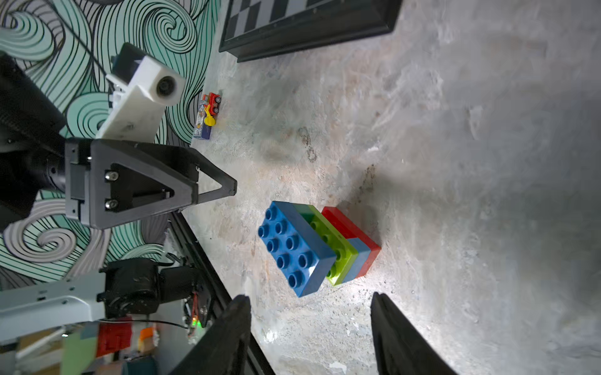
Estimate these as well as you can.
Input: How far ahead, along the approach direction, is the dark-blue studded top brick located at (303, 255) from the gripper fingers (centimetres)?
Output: 3.9
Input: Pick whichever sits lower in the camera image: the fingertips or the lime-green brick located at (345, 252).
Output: The fingertips
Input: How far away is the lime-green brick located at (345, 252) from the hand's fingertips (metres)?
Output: 0.067
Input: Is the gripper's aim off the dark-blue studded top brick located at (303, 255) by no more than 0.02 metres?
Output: Yes
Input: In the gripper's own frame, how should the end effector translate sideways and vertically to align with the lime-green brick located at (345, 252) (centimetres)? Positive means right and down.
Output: (2.8, 2.3)
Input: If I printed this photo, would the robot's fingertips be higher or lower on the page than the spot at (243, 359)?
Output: Higher
